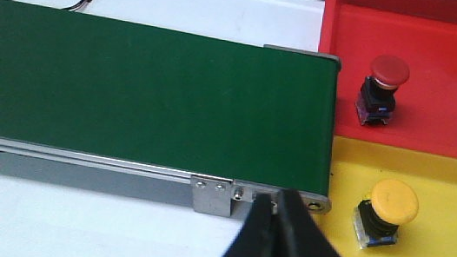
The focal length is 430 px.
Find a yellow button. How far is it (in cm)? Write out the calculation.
Position in the image: (394, 203)
Edge pixels: (383, 180), (405, 222)
Span in pixels = sqrt((405 - 383)^2 + (222 - 180)^2) = 47 px
Real span: about 3.6 cm
Distance from the camera = focal length * real span / span in pixels = 430 * 3.6 / 47 = 32.9 cm
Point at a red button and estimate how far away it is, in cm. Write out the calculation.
Position in the image: (391, 70)
Edge pixels: (371, 67), (408, 73)
Span in pixels = sqrt((408 - 371)^2 + (73 - 67)^2) = 37 px
Real span: about 3.5 cm
Distance from the camera = focal length * real span / span in pixels = 430 * 3.5 / 37 = 40.7 cm
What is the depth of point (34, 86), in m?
0.370
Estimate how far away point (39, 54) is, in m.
0.391
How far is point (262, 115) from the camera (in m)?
0.377
